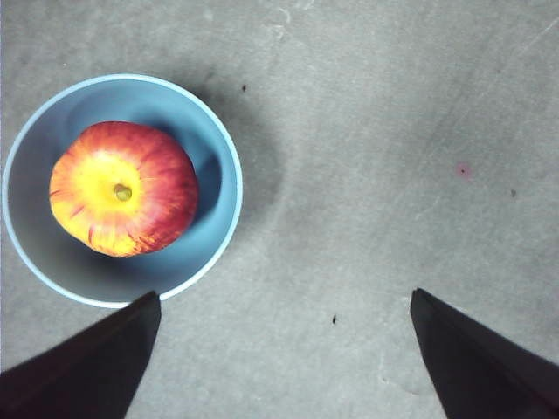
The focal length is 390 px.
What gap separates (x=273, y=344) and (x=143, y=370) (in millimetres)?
152

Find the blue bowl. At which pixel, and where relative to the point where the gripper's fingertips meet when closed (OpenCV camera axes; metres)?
(213,153), offset (-0.044, -0.062, 0.109)

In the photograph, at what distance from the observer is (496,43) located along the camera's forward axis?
0.277 m

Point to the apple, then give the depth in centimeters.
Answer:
[122, 188], 19.5 centimeters

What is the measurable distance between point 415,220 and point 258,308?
119mm

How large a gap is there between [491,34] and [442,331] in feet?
0.840

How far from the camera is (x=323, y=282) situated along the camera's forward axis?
258 mm

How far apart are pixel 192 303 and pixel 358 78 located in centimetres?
18.6

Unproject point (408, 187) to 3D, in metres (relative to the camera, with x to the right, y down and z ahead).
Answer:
(0.082, -0.014, 0.266)

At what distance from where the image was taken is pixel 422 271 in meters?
0.262

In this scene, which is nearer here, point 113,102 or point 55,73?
point 113,102

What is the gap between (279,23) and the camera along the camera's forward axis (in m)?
0.270

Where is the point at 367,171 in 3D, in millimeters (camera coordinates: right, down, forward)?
(55, -25, 265)

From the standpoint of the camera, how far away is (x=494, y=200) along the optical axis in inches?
10.54

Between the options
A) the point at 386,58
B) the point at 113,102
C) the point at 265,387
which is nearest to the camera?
the point at 113,102

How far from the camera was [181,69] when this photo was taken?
265 mm

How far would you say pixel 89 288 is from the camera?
205 mm

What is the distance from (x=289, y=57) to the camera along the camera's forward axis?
0.883 ft

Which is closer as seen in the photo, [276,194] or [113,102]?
[113,102]
